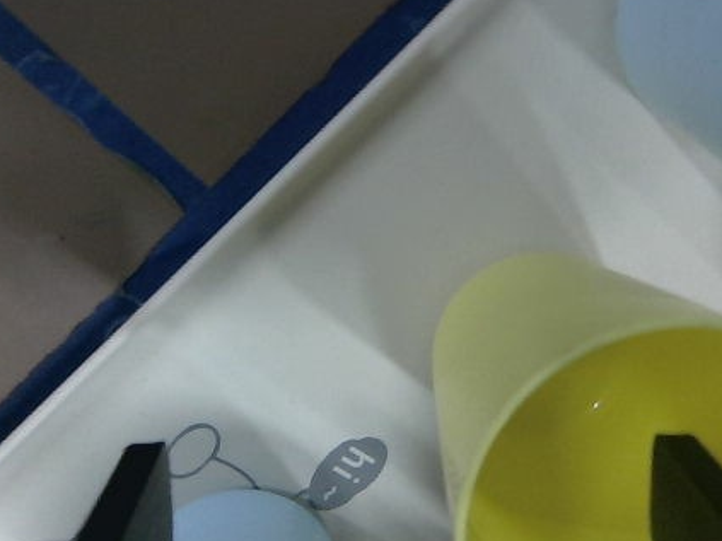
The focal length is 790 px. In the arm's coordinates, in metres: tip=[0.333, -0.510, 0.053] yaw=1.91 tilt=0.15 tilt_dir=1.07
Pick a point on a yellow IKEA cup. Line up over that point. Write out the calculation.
Yellow IKEA cup: pixel (547, 412)
Spot straight below the gripper: (369, 336)
Error right in the picture ~ 0.046 m
Error up in the picture ~ -0.018 m
Picture right, in the arm's axes = (cos(yaw), sin(yaw)) = (cos(1.91), sin(1.91)) = (-0.333, 0.943)
Picture up, in the arm's axes = (-sin(yaw), cos(yaw)) = (-0.943, -0.333)
Move = error right * picture right + error up * picture up = 0.046 * (-0.333, 0.943) + (-0.018) * (-0.943, -0.333) = (0.002, 0.049) m
Goal = tip + move = (0.333, -0.510) + (0.002, 0.049) = (0.335, -0.461) m
Distance to move = sqrt(0.002**2 + 0.049**2) = 0.049 m
Lined up to begin with (within 0.02 m)? 0.049 >= 0.02, so no
